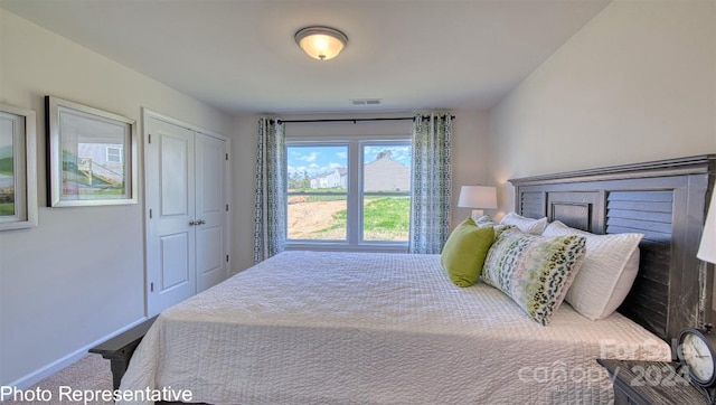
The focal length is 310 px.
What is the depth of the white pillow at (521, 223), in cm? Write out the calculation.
Edge pixels: (501, 219), (546, 227)
True size ≈ 30.1 cm
Apparent size = √((546 − 501)² + (227 − 219)²) = 46 px
Distance from the camera = focal length × true size / apparent size = 310 × 30.1 / 46 = 202.8 cm
